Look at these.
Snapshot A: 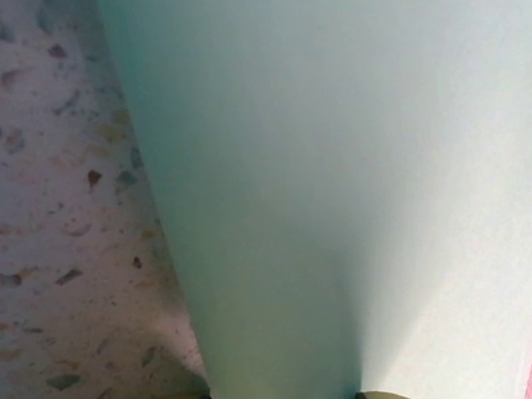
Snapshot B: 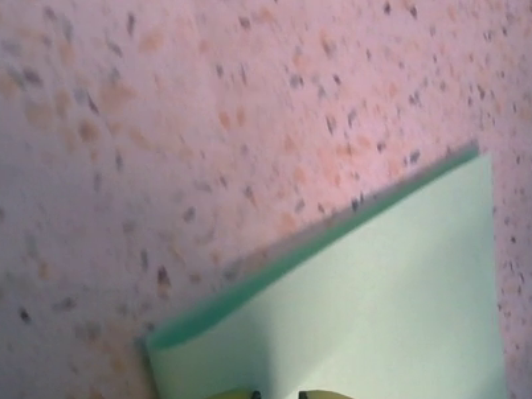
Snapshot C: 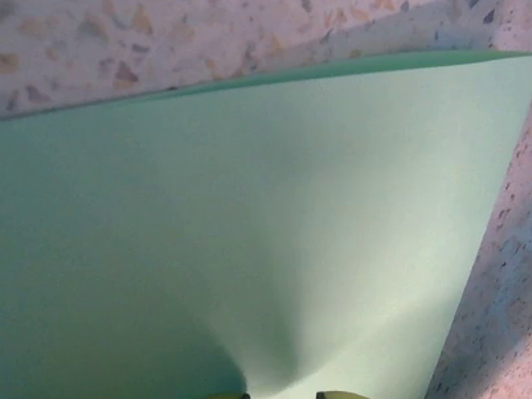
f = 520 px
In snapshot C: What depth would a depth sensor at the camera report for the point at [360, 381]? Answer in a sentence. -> The distance between the camera and the point at [360, 381] comes out to 4 in.
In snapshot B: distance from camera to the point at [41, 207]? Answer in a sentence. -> The distance between the camera and the point at [41, 207] comes out to 3 in.
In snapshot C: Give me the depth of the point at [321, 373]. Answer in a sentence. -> The camera sees the point at [321, 373] at a depth of 4 in.
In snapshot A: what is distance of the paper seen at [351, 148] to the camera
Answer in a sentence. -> Looking through the camera, the paper seen at [351, 148] is about 3 in away.
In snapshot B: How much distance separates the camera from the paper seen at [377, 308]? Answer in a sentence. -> The camera sees the paper seen at [377, 308] at a depth of 4 in.
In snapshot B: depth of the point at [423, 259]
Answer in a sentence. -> The point at [423, 259] is at a depth of 5 in.
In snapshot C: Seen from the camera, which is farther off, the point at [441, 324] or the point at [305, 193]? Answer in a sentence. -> For the point at [441, 324] versus the point at [305, 193], the deeper object is the point at [441, 324].
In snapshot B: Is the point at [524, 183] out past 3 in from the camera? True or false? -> True
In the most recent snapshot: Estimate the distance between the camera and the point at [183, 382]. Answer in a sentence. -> Seen from the camera, the point at [183, 382] lies at a depth of 3 in.
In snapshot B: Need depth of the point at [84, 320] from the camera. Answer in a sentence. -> Judging by eye, the point at [84, 320] is 3 in from the camera.
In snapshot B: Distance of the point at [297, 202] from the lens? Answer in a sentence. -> The picture puts the point at [297, 202] at a depth of 4 in.
